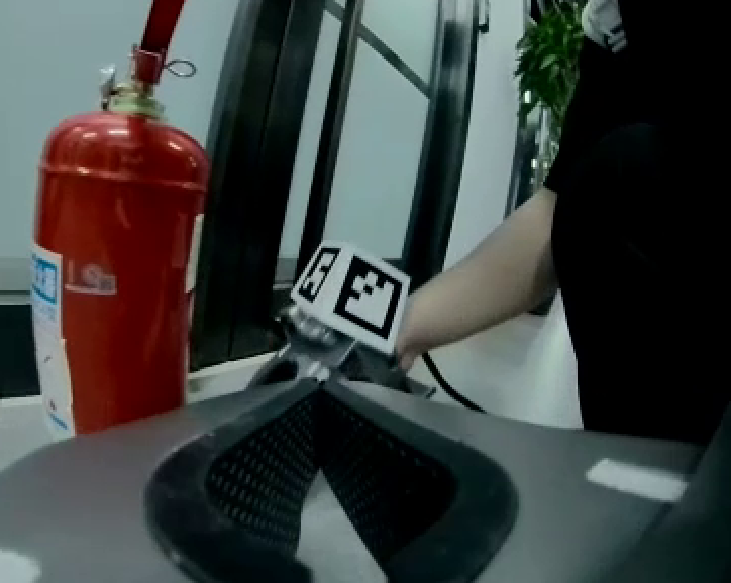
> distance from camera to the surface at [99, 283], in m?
0.145 m
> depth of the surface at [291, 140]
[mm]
567 mm
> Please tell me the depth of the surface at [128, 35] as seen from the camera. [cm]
26.7 cm
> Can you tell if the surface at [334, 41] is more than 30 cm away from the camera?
yes
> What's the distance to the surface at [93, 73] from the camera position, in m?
0.257 m
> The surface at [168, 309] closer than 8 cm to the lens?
no
